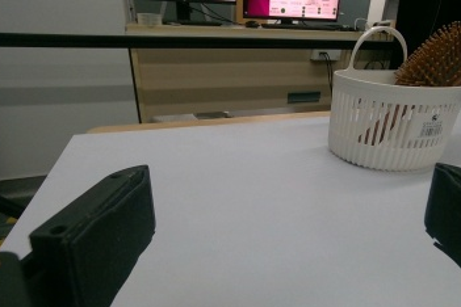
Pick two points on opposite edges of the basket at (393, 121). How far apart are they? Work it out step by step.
True span: about 14.3 cm
Edge pixels: (334, 80), (450, 128)
Span in pixels = sqrt((450 - 334)^2 + (128 - 80)^2) = 126 px
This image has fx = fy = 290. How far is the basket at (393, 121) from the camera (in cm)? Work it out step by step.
Distance from the camera = focal length * true span / span in pixels = 290 * 14.3 / 126 = 32.9 cm
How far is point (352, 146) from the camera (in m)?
0.342
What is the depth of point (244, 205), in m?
0.268
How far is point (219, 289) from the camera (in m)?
0.183
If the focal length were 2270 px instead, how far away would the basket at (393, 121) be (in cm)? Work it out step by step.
Distance from the camera = focal length * true span / span in pixels = 2270 * 14.3 / 126 = 257.6 cm
